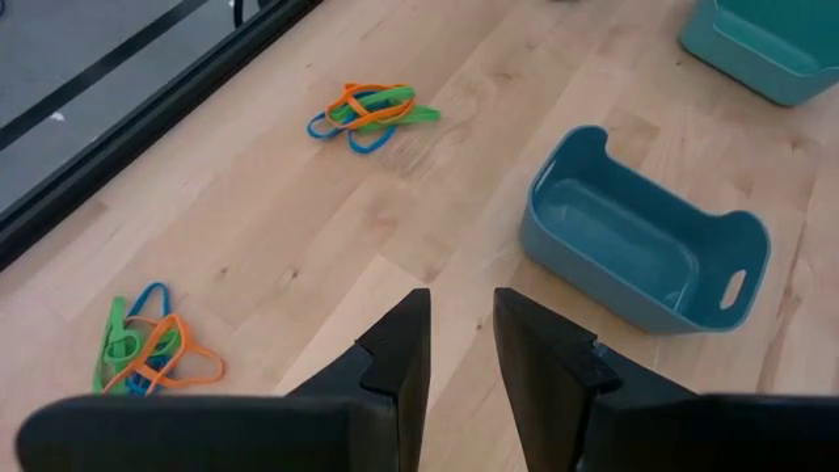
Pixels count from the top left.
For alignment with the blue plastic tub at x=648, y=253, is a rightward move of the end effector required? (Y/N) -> Y.
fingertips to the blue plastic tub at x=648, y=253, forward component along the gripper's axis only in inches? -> The blue plastic tub at x=648, y=253 is 8.4 inches ahead.
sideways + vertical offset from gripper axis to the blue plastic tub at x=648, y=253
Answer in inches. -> The gripper should go 6.6 inches right and 2.7 inches down.
